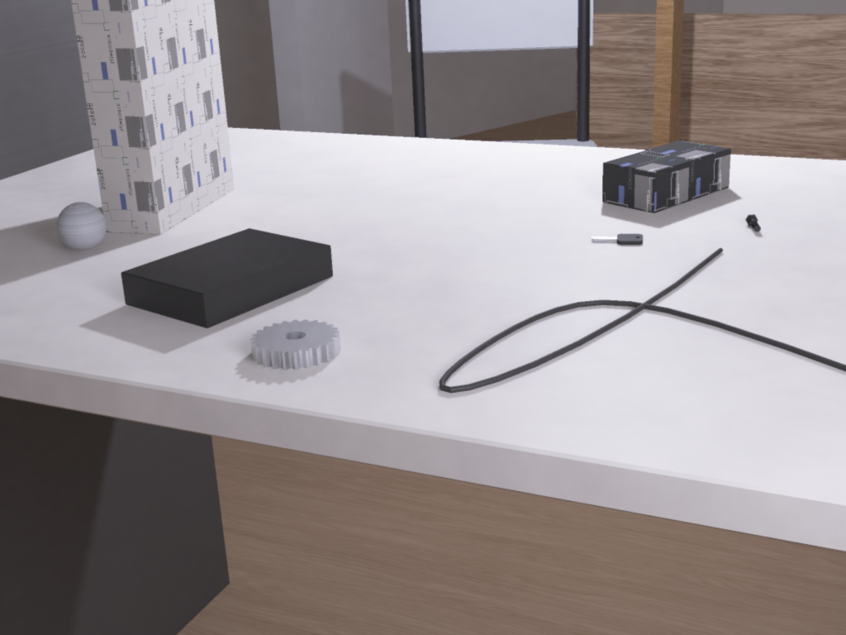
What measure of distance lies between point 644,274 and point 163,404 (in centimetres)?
38.9

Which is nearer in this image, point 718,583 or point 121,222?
point 121,222

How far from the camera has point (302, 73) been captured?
3178 mm

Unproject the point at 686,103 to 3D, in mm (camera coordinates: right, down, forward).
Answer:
(658, -534, 2854)

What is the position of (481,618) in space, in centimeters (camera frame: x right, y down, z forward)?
(8.8, 45.4, 172.7)

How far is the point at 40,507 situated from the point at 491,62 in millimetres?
3845

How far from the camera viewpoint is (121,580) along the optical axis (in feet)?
5.20

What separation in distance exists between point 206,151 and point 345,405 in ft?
1.72

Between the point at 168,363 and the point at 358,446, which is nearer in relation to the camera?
the point at 358,446

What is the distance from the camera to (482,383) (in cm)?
71.5

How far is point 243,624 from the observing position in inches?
68.44

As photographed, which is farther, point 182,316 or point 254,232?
point 254,232

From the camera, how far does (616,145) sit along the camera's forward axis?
9.734 ft

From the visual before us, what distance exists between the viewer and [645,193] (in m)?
1.06

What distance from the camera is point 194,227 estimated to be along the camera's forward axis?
1082mm

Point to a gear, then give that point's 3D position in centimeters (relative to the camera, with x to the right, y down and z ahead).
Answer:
[295,344], at (-8.5, 1.8, 76.3)

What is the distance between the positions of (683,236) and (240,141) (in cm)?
65.7

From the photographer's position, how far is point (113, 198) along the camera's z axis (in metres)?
1.06
